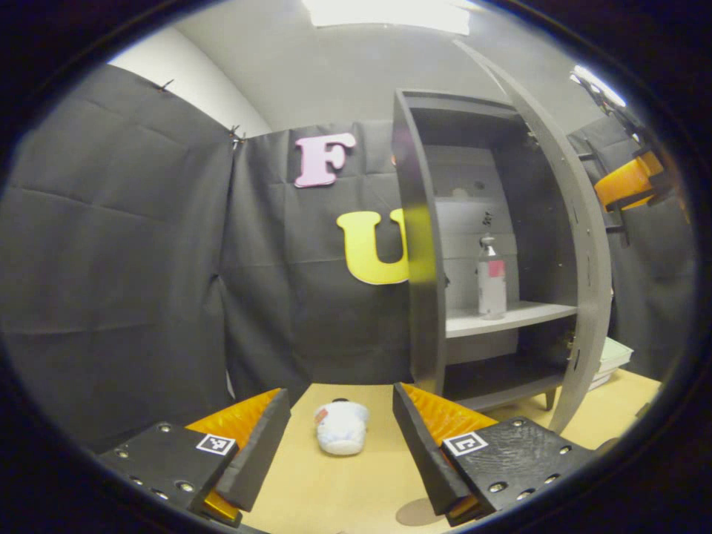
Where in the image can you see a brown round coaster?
[418, 513]

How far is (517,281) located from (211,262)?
120.1 centimetres

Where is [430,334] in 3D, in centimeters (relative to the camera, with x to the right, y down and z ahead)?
(16.0, 16.1, 46.9)

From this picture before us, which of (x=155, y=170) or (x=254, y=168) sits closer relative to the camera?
(x=155, y=170)

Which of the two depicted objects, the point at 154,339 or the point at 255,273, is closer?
the point at 154,339

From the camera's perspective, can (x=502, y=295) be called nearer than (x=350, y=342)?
Yes

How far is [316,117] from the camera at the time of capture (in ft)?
7.58

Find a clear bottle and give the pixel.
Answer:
(490, 277)

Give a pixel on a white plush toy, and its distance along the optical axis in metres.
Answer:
(340, 427), 0.425 metres

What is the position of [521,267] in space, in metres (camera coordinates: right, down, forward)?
(0.568, -0.001, 0.669)

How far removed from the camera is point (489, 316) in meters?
0.47

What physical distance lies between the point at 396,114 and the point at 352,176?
473 mm

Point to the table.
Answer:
(321, 489)

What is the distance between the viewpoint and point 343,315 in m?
0.91

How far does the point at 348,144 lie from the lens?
1.03m

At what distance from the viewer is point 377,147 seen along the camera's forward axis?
1.02m

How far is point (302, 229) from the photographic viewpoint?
962 millimetres

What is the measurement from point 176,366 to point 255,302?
45.0 cm

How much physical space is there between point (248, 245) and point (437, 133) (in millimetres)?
901

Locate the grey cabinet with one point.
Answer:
(420, 244)

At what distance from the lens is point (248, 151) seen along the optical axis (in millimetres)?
1048

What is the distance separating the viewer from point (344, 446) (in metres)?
0.38
